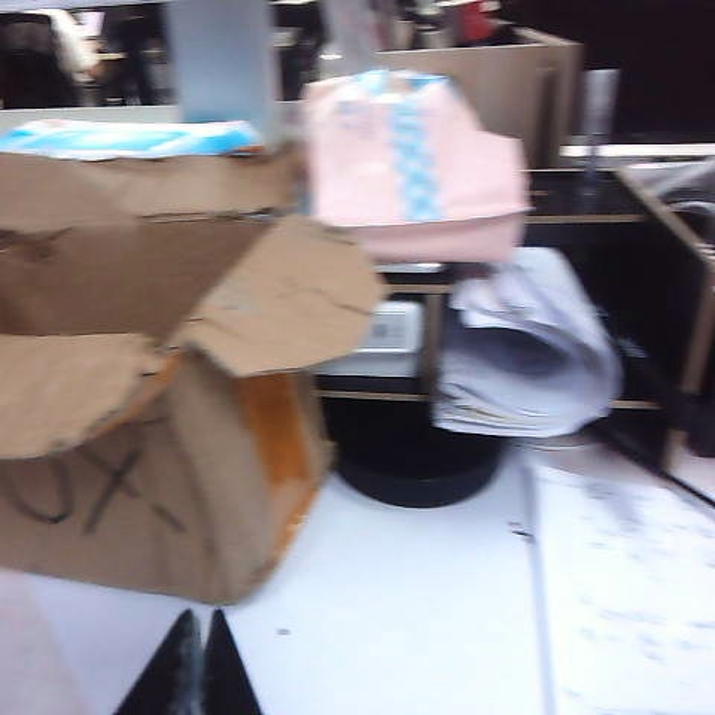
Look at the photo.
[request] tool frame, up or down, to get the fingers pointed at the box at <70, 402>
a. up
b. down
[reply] b. down
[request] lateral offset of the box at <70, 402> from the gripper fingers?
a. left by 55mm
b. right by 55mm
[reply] a. left by 55mm
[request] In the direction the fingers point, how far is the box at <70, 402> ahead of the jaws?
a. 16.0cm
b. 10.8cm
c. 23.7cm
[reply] b. 10.8cm
